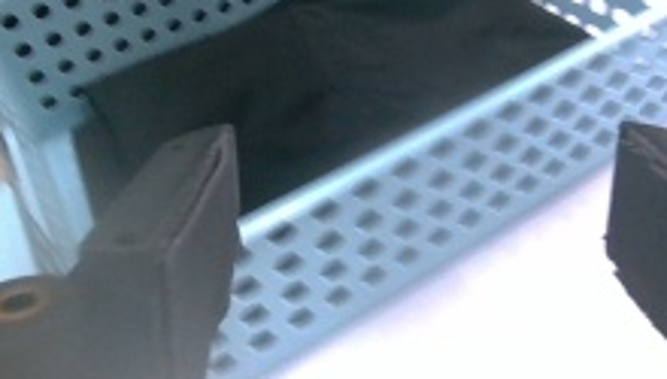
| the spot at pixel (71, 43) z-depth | 33.7 cm |
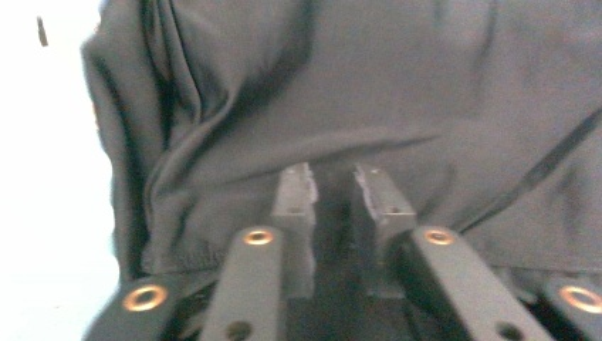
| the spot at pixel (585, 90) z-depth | 12.7 cm |
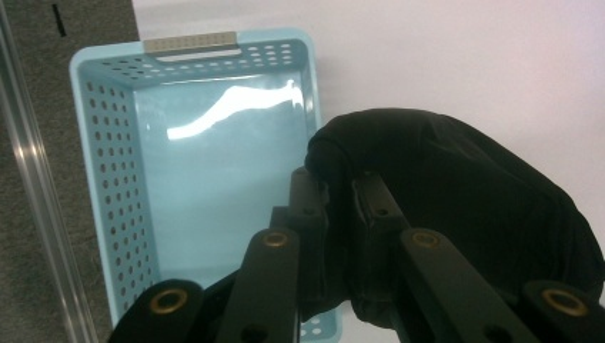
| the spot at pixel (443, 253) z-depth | 6.7 cm |
